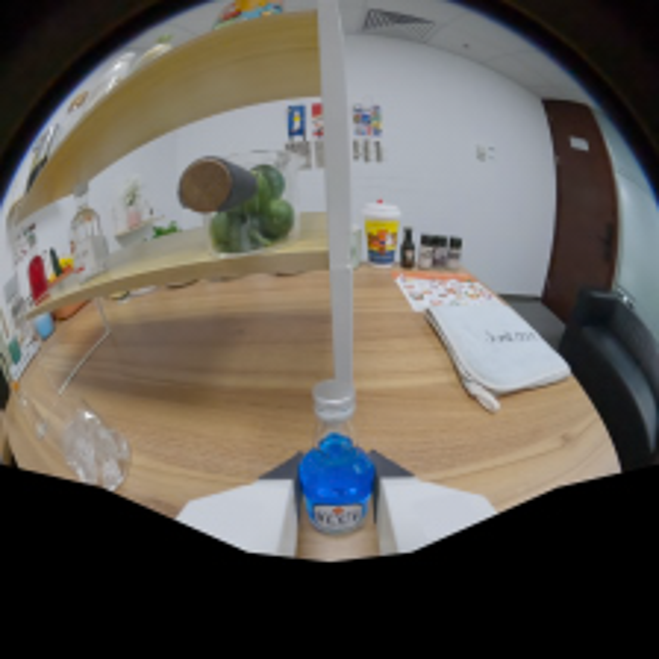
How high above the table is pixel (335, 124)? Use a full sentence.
Measured up from the table, pixel (335, 124) is at 8.8 inches.
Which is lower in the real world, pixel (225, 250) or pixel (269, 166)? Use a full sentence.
The one that's lower is pixel (225, 250).
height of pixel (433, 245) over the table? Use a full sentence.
Relative to the table, the height of pixel (433, 245) is 2.3 inches.
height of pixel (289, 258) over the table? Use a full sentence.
Relative to the table, the height of pixel (289, 258) is 6.1 inches.
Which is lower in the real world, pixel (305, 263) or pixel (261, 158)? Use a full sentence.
The one that's lower is pixel (305, 263).
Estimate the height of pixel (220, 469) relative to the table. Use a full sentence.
Measured up from the table, pixel (220, 469) is at 0.0 inches.
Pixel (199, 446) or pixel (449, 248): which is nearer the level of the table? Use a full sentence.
The one that's lower is pixel (199, 446).
